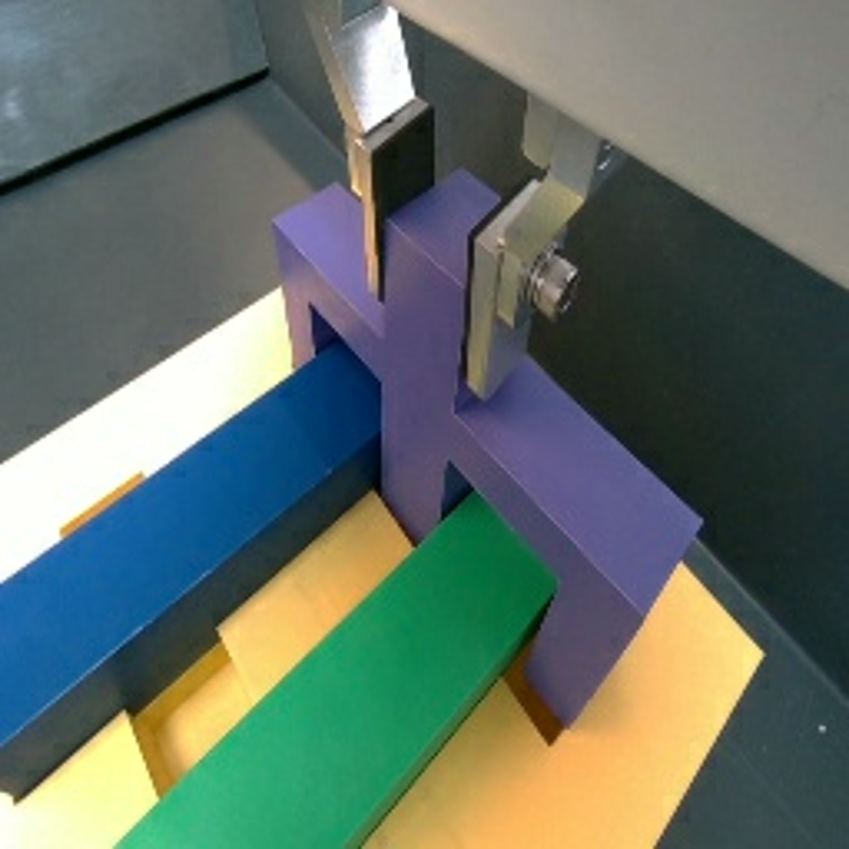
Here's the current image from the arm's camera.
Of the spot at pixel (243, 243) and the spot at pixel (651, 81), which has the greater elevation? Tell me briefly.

The spot at pixel (651, 81) is higher.

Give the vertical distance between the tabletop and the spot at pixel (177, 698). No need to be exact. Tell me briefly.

It's 35 millimetres up.

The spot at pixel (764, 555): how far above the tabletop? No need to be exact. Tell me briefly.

It's 17 millimetres up.

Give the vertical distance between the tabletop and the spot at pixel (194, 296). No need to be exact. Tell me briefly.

It's 0 millimetres up.

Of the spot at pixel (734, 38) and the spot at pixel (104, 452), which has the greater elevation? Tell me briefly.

The spot at pixel (734, 38) is higher.

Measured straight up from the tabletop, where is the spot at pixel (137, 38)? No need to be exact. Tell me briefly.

Its height is 36 millimetres.

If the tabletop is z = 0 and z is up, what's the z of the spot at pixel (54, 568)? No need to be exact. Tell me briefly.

Its height is 81 millimetres.

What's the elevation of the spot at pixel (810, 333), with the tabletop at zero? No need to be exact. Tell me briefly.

It's 90 millimetres up.

